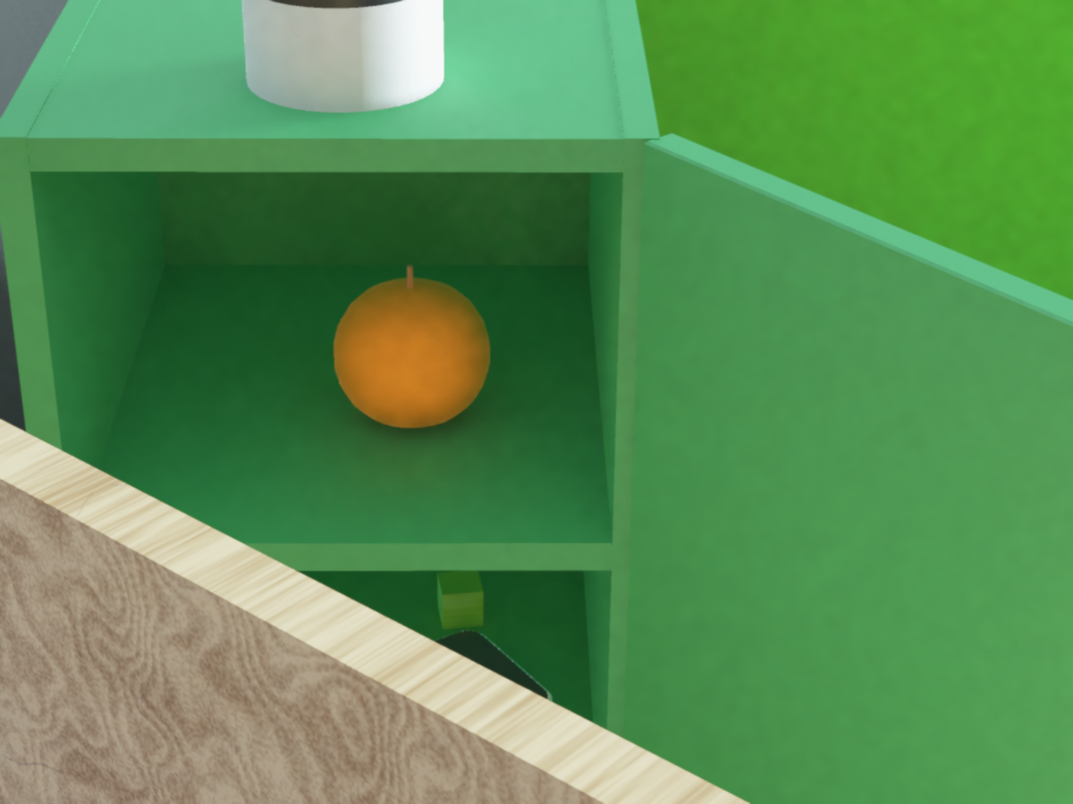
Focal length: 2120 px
Of pixel [39, 430] and the cube at [460, 598], the camera is farther from the cube at [460, 598].
Seen from the camera, pixel [162, 344] lies at a depth of 100.1 cm.
The distance from the camera to pixel [424, 46] is 79.4 cm.
In this image, the depth of pixel [895, 648] is roughly 74.4 cm.
Pixel [582, 554] appears at a camera distance of 85.2 cm.
Of pixel [193, 145] and pixel [425, 586], the shallower in depth is pixel [193, 145].
The real-world distance between pixel [193, 145] and pixel [424, 46] is approximately 9.6 cm.
